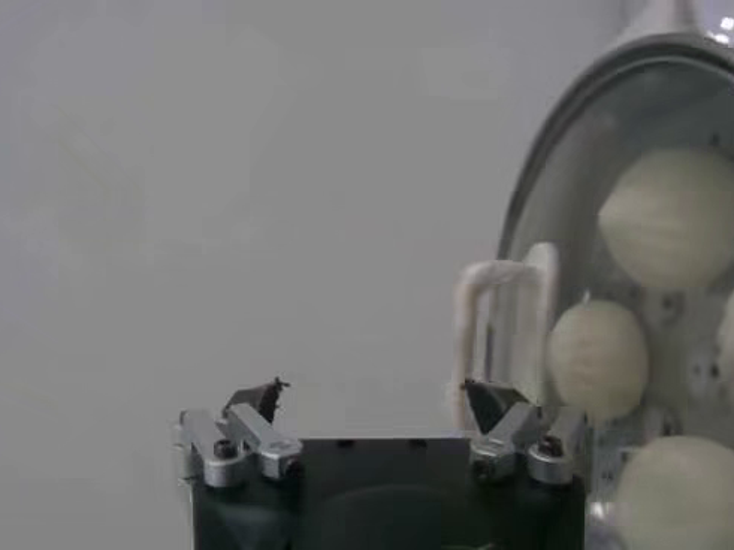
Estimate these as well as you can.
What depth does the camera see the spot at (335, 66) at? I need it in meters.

0.538 m.

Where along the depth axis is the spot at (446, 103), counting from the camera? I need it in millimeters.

548 mm.

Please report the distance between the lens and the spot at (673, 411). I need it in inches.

10.8 in.

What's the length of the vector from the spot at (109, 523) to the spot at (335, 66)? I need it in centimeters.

53.0 cm.

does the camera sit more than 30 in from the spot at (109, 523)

No.

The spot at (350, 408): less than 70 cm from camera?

Yes.

